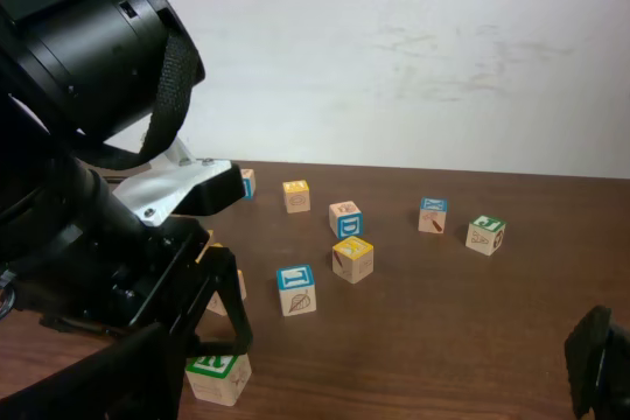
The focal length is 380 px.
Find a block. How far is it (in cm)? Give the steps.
Position in the image: (354, 250)
Edge pixels: (352, 237), (352, 282)
Span in the image = 282 − 237 = 45 px
Actual span ≈ 4.5 cm
Depth = focal length × actual span / span in the image = 380 × 4.5 / 45 = 38.0 cm
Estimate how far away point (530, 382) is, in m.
0.277
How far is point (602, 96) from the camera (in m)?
0.543
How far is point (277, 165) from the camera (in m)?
0.628
